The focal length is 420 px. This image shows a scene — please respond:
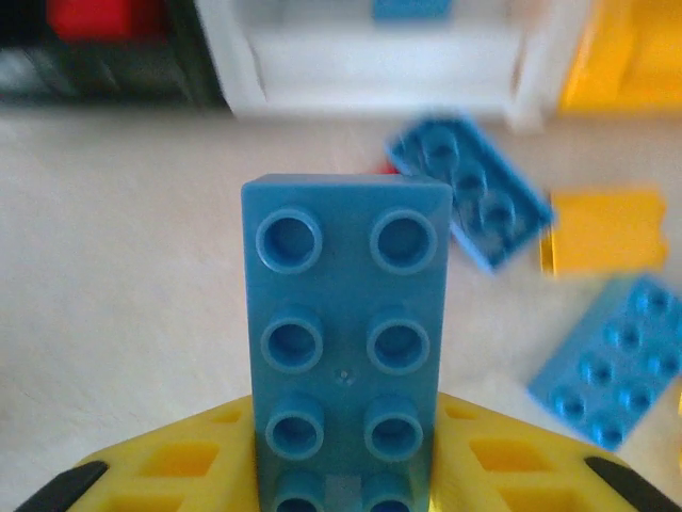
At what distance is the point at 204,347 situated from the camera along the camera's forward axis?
197mm

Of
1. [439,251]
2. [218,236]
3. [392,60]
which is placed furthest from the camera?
[218,236]

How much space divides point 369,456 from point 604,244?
0.14 metres

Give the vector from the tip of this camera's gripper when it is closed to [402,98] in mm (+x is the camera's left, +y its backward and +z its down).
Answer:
(-23, -59, -93)

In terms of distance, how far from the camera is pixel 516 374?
0.18 meters

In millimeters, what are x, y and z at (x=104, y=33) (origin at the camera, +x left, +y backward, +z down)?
(93, -167, -90)

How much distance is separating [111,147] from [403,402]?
19.7cm

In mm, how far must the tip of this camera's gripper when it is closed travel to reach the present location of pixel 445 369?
101

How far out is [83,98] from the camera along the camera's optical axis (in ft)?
0.56

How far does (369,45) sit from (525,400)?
0.15 metres

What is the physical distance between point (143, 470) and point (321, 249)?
42 mm

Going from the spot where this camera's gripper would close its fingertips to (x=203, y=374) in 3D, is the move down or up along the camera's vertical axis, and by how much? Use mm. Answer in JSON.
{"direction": "down", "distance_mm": 20}

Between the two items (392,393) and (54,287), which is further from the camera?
(54,287)

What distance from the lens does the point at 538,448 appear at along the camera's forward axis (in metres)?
0.07

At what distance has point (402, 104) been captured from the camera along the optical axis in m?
0.15

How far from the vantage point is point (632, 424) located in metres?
0.15

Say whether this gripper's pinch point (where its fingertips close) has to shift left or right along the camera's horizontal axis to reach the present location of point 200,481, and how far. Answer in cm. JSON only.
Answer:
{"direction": "left", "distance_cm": 2.0}

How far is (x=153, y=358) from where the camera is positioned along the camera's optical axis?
0.20m

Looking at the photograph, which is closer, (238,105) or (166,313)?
(238,105)

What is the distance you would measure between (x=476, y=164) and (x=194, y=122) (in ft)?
0.42

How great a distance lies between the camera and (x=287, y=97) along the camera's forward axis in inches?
6.14

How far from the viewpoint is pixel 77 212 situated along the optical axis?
20.6 cm

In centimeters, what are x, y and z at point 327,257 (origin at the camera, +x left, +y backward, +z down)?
(0.1, -6.5, 0.0)

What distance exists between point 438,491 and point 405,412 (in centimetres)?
1.6

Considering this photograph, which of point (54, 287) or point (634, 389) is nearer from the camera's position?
point (634, 389)

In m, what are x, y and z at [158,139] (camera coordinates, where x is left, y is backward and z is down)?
(0.085, -0.199, -0.057)

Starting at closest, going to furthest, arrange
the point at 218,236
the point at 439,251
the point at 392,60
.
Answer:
the point at 439,251
the point at 392,60
the point at 218,236
